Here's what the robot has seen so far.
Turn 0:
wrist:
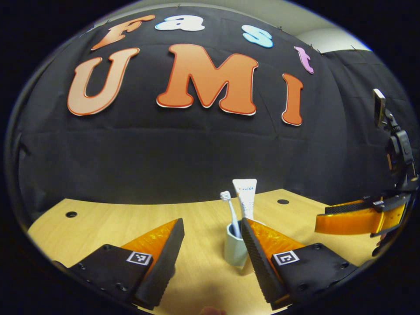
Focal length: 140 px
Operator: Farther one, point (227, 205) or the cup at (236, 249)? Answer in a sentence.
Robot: Between point (227, 205) and the cup at (236, 249), the object deeper in the scene is point (227, 205).
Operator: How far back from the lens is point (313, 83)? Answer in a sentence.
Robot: Point (313, 83) is at a depth of 25.9 in.
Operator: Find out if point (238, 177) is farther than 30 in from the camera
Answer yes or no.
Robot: No.
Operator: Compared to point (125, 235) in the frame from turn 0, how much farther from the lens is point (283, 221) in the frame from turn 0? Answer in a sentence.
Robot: The depth of point (283, 221) in the frame from turn 0 minus the depth of point (125, 235) in the frame from turn 0 comes out to 4.1 in.
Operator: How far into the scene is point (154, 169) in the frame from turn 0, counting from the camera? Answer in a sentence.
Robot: In camera coordinates, point (154, 169) in the frame from turn 0 has a depth of 19.1 in.
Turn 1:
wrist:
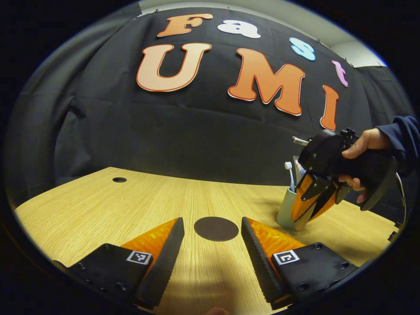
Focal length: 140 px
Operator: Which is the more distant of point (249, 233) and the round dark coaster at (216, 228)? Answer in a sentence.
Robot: Comparing how far point (249, 233) and the round dark coaster at (216, 228) are from the camera, the farther is the round dark coaster at (216, 228).
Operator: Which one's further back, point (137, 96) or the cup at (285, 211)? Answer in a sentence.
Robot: Between the cup at (285, 211) and point (137, 96), the one that lies farther from the camera is point (137, 96).
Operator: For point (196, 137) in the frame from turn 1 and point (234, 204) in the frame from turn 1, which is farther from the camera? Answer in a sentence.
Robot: For point (196, 137) in the frame from turn 1 versus point (234, 204) in the frame from turn 1, the deeper object is point (196, 137) in the frame from turn 1.
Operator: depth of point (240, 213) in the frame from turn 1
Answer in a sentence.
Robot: The distance from the camera to point (240, 213) in the frame from turn 1 comes out to 14.3 in.
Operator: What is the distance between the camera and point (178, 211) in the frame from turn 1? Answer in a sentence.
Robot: In camera coordinates, point (178, 211) in the frame from turn 1 has a depth of 13.2 in.
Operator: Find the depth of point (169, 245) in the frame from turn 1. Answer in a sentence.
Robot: From the lens, point (169, 245) in the frame from turn 1 is about 3.5 in away.
